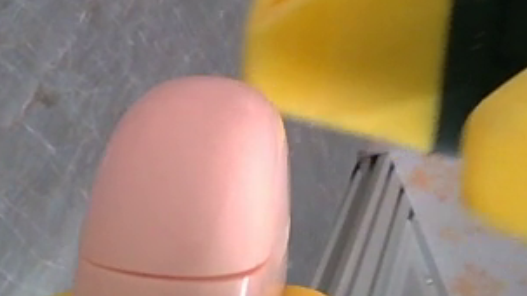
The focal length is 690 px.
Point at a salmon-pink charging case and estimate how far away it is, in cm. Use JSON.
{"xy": [181, 272], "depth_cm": 6.5}
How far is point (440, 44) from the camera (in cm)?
15.1
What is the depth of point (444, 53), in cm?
15.3
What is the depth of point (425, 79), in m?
0.151
